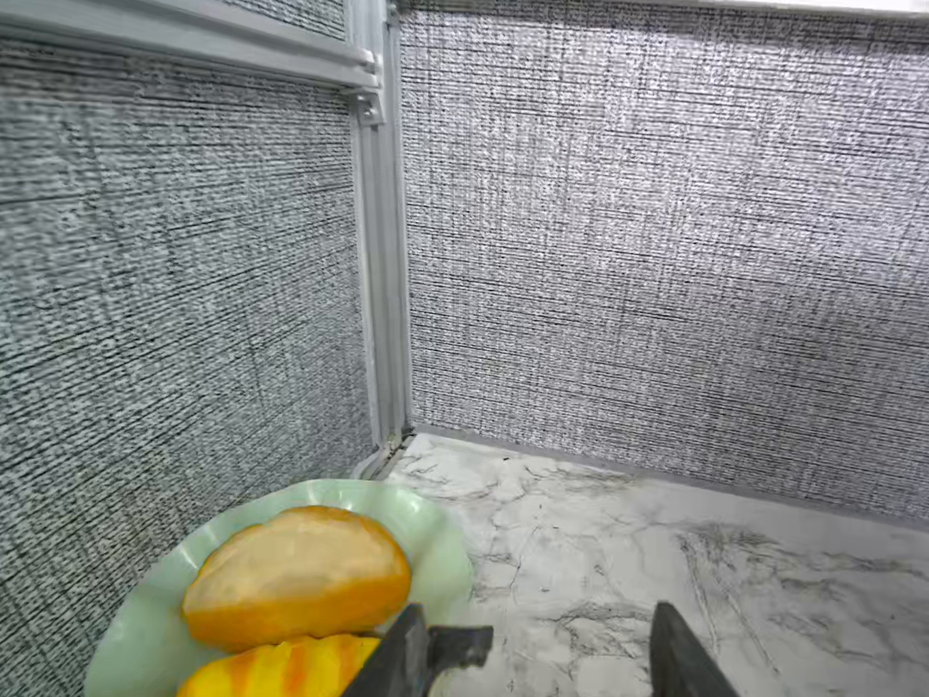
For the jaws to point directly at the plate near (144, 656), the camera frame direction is down.
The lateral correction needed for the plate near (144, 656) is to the left.
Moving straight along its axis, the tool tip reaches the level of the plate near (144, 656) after 11.4 centimeters.
